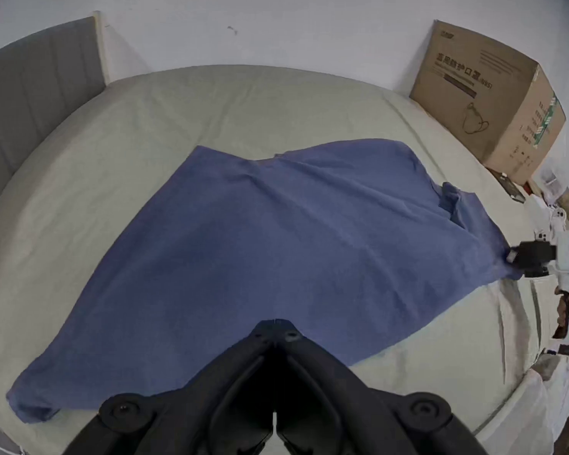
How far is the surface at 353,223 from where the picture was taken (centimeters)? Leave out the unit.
25.8
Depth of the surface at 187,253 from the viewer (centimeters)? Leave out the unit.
20.8
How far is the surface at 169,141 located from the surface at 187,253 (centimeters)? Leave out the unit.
23.4
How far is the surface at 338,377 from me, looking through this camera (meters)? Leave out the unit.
0.061
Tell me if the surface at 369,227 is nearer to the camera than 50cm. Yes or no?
yes
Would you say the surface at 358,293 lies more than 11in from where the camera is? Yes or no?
no
